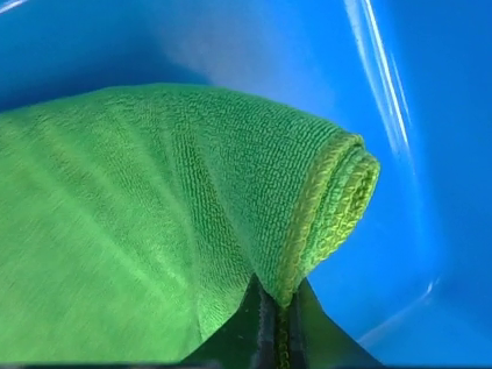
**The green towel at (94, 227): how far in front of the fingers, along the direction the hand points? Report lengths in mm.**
37 millimeters.

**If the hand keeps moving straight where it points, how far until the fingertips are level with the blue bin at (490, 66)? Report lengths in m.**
0.090 meters.

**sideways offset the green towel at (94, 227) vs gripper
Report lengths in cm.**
Left 7.6 centimeters.

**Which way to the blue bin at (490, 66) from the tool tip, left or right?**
Right.

